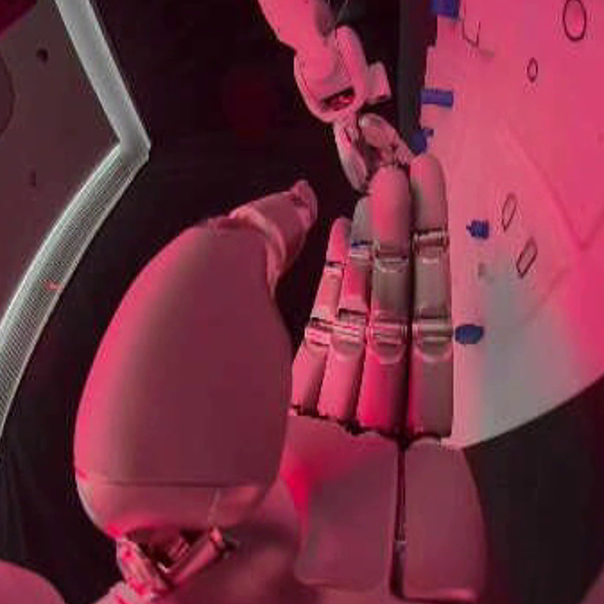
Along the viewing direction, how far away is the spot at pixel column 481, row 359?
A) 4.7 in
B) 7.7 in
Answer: B)
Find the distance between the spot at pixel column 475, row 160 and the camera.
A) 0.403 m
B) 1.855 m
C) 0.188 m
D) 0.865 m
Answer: C)
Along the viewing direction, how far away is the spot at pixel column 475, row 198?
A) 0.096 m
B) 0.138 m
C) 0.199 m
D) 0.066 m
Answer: C)
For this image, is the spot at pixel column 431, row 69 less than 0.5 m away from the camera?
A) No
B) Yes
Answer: B)
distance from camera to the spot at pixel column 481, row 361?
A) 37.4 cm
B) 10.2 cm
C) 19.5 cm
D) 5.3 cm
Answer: C)
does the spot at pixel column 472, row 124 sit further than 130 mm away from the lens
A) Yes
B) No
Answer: A)
